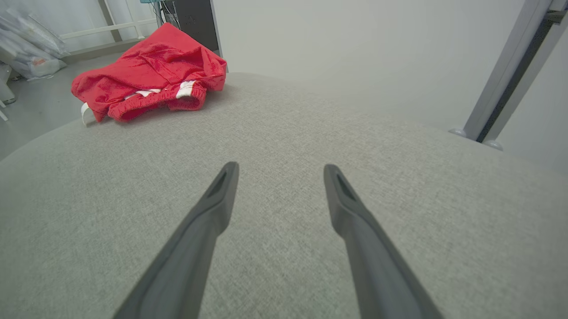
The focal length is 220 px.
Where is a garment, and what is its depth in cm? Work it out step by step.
Position in the image: (164, 73)
Edges: (95, 118), (209, 50)
Size in pixels = sqrt((209 - 95)^2 + (118 - 50)^2) = 133 px
Physical size ≈ 19.9 cm
Depth = focal length * physical size / size in pixels = 220 * 19.9 / 133 = 32.9 cm
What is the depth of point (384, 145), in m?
0.245
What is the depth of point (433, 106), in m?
0.511
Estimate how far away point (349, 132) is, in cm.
26.9
